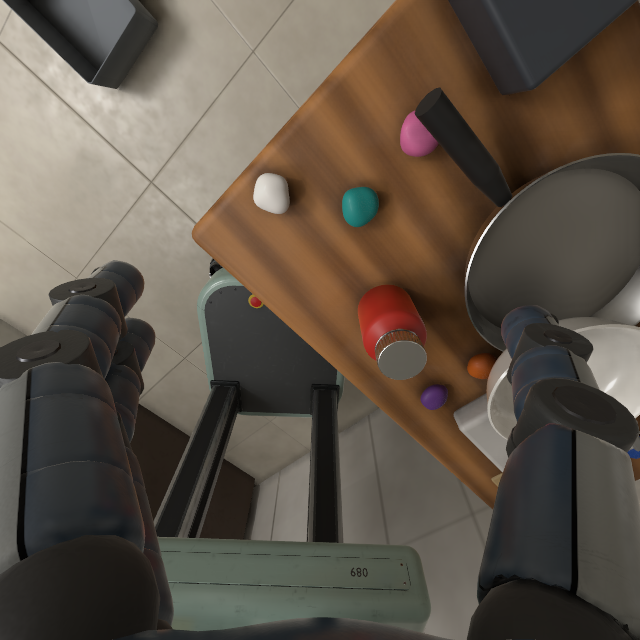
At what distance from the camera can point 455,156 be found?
0.256 metres

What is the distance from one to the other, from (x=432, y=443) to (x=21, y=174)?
4.755 feet

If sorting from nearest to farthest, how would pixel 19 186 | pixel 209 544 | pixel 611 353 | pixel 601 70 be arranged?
pixel 601 70
pixel 611 353
pixel 209 544
pixel 19 186

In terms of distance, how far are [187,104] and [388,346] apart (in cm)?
108.0

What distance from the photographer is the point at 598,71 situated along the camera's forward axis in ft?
0.892

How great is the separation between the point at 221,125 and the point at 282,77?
22.6 cm

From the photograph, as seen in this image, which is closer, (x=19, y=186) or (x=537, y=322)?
(x=537, y=322)

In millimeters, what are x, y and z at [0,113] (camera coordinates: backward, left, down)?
(-1025, 965, -624)

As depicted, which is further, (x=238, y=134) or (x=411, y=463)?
(x=411, y=463)

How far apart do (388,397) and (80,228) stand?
1.267m

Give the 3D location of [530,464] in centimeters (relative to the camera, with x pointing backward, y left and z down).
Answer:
(-6.4, -4.0, 2.7)

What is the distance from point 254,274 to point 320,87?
0.587 ft

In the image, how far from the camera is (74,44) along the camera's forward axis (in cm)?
94.0

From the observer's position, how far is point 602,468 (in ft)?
0.199

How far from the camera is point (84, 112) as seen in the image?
40.21 inches

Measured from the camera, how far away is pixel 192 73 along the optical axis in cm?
97.1

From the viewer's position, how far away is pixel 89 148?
1.069 m

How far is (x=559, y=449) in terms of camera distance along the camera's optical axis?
0.065 m

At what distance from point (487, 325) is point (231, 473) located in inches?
67.07

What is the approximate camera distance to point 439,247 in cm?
34.3

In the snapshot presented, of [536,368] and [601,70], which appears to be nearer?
[536,368]

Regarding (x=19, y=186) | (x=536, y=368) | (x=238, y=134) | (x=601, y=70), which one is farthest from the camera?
(x=19, y=186)

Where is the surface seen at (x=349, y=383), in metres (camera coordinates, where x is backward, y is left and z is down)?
(-1.515, -0.132, 0.283)
